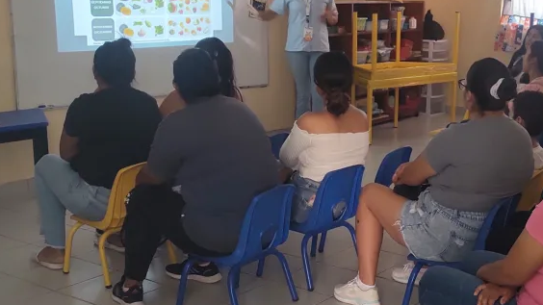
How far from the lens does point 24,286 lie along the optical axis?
3217 millimetres

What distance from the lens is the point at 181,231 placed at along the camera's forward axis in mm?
2723

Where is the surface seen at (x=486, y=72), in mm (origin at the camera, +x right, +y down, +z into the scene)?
(776, -287, 2377)

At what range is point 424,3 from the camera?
7.39 m

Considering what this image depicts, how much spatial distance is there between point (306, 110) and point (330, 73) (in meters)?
3.40

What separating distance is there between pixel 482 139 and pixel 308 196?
33.7 inches

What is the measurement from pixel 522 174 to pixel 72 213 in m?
1.98

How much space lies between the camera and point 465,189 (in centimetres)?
243

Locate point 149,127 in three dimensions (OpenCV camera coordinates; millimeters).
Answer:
(-537, -116, 3118)

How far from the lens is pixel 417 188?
2940 mm

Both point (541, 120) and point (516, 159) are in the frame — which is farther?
point (541, 120)

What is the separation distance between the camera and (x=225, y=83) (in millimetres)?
3253

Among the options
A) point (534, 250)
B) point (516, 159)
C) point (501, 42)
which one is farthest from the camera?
point (501, 42)

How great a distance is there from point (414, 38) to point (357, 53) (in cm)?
105

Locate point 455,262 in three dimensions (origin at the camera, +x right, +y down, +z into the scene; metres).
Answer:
(0.68, 0.40, 2.49)

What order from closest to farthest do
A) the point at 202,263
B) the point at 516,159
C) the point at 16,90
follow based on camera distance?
the point at 516,159
the point at 202,263
the point at 16,90

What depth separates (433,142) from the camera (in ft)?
8.14

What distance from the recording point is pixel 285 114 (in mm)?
6372

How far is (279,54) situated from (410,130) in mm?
1508

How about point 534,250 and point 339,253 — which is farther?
point 339,253

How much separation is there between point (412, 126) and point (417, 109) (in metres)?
0.59

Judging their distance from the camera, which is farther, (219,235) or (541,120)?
(541,120)

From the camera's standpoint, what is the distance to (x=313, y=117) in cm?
294
